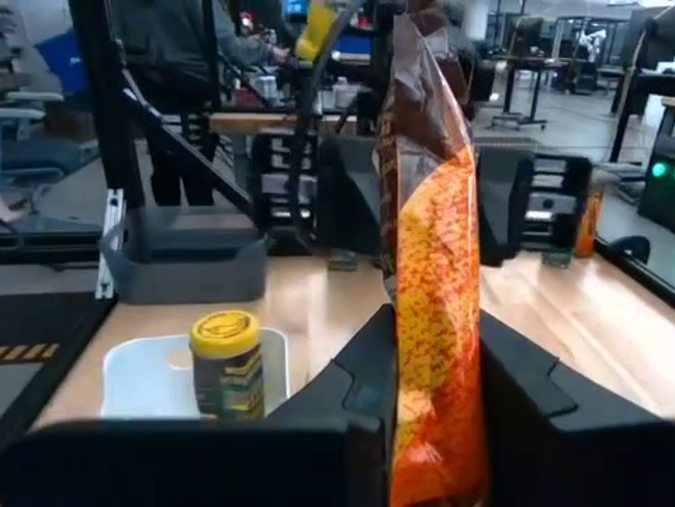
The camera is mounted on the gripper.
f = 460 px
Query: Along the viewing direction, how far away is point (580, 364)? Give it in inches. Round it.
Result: roughly 18 inches
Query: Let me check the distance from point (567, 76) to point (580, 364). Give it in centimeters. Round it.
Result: roughly 483 centimeters
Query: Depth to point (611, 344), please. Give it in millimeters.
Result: roughly 499 millimeters
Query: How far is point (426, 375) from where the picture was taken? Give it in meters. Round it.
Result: roughly 0.08 meters
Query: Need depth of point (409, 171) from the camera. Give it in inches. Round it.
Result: roughly 4 inches
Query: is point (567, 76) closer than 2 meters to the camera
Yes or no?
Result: no
